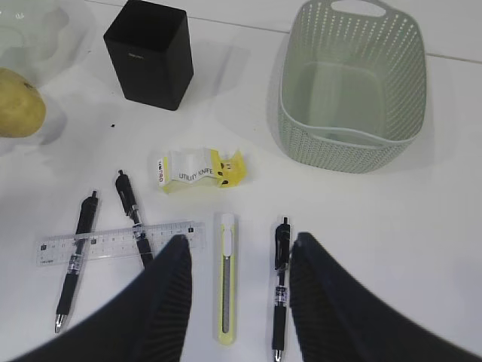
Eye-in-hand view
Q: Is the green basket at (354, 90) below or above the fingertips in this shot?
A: above
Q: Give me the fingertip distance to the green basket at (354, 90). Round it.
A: ~17 in
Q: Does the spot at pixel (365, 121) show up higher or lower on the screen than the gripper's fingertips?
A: higher
